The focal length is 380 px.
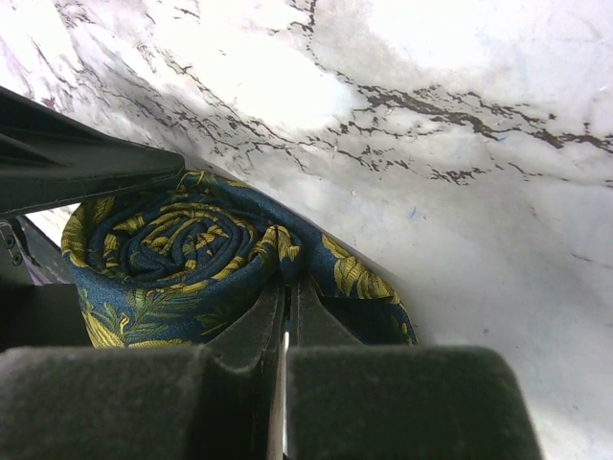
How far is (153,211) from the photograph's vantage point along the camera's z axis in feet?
0.46

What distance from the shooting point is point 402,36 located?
82mm

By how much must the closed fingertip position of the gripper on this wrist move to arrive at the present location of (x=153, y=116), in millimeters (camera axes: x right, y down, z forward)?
(-59, -68, 7)

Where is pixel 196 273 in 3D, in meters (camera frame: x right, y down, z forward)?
(-0.035, 0.013, 0.117)

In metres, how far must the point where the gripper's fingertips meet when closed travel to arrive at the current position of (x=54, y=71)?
0.16

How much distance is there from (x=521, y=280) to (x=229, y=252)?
3.38 inches

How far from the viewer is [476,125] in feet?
0.27

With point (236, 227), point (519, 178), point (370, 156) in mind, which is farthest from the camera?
point (236, 227)

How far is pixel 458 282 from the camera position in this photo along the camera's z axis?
0.11m

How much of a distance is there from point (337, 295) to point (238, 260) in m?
0.04

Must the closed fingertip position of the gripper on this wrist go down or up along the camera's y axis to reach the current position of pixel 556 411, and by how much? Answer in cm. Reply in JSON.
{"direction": "down", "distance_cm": 3.5}

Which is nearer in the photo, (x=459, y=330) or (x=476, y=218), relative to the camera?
(x=476, y=218)

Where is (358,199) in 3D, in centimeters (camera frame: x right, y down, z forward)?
(1.5, -1.0, 11.4)

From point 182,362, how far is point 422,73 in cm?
7.8

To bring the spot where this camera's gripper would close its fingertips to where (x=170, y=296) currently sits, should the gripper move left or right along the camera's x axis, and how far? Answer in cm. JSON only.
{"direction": "left", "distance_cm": 3.3}

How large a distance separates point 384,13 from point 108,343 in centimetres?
11.5

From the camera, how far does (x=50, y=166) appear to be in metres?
0.12

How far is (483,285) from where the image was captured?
0.10 meters

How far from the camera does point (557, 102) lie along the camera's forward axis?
0.234 feet

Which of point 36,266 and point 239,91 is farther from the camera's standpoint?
point 36,266

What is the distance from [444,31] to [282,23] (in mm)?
43

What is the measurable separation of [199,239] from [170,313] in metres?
0.03

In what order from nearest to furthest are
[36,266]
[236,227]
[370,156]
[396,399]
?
[396,399], [370,156], [236,227], [36,266]

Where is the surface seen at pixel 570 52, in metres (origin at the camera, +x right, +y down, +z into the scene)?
(0.047, -0.032, 0.066)

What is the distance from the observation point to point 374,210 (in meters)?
0.11

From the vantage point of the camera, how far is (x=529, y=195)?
84 millimetres
